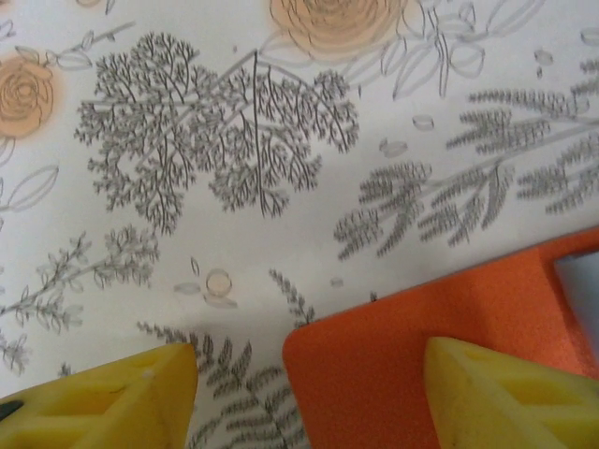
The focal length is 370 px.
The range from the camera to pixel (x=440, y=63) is 98 millimeters.
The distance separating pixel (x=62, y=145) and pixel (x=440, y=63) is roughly 116 millimeters.
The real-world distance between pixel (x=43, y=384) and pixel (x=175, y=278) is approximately 42 millimeters.
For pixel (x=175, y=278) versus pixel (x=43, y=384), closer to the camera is pixel (x=43, y=384).
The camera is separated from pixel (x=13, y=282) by 114 millimeters.
